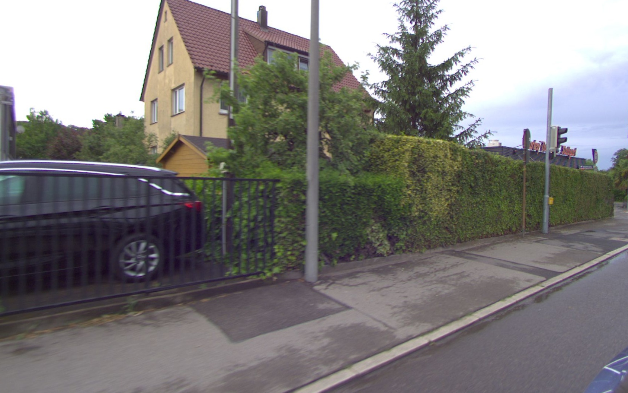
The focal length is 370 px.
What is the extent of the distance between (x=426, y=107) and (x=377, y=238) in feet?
23.0

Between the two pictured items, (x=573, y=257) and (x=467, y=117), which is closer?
(x=573, y=257)

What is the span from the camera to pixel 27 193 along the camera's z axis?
414 cm

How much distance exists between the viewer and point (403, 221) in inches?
267

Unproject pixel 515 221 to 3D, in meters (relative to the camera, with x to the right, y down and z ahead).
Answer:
(5.41, 0.63, 9.88)

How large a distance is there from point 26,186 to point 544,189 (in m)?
12.5

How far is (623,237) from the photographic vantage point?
10572mm

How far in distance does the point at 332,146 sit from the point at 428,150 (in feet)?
6.45

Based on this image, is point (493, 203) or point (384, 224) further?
point (493, 203)

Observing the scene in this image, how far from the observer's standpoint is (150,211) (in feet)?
15.8

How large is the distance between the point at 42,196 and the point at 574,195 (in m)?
15.4

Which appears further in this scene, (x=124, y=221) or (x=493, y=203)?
(x=493, y=203)

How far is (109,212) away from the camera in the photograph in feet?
14.9

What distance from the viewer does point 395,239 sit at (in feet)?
22.2

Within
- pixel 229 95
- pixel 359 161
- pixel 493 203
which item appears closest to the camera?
pixel 229 95

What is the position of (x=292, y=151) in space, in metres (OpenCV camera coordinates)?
(-0.32, -0.68, 5.77)

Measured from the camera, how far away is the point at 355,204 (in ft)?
19.3

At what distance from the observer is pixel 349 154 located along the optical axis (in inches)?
253

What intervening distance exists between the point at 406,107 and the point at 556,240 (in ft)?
20.1

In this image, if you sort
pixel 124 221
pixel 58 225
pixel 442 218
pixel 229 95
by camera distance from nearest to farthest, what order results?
pixel 58 225, pixel 124 221, pixel 229 95, pixel 442 218

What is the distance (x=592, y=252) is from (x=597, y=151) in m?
13.0

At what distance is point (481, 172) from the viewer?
27.4 feet

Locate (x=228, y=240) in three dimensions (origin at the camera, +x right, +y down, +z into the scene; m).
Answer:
(-1.40, 0.70, 6.11)
